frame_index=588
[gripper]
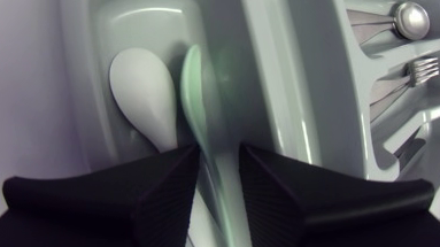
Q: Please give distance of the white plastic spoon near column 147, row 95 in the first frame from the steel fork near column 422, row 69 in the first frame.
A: 27.8 cm
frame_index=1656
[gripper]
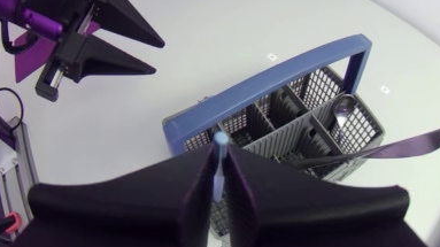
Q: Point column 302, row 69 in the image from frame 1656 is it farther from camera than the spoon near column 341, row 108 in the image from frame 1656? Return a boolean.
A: False
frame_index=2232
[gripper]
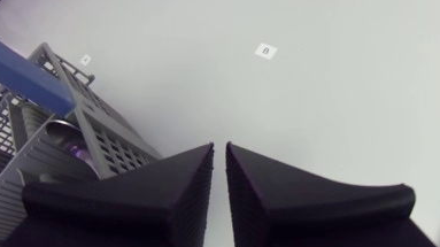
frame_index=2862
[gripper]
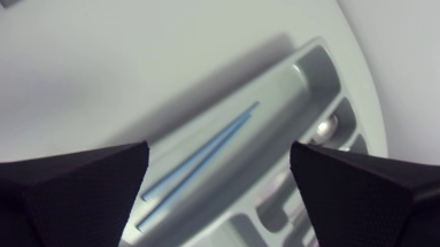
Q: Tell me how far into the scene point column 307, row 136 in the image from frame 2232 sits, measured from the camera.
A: 20.4 cm
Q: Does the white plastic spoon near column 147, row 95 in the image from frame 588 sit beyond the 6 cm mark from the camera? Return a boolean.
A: True
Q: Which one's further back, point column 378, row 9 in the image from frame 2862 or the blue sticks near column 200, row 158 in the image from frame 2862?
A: Point column 378, row 9 in the image from frame 2862
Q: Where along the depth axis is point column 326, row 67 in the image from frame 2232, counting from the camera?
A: 22.1 cm
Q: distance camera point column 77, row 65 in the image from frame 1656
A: 20.1 cm
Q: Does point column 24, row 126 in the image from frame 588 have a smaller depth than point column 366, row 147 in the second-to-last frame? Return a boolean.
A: True
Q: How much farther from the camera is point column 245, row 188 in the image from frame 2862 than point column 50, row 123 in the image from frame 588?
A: 14.7 cm
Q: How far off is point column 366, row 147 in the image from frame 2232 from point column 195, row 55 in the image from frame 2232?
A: 18.6 cm
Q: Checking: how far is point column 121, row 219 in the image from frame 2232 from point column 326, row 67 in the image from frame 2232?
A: 22.3 cm
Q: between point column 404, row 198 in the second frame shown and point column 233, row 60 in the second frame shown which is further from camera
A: Point column 233, row 60 in the second frame shown
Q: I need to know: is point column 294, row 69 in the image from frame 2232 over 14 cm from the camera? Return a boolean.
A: True
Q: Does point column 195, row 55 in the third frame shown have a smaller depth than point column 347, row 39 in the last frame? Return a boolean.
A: True
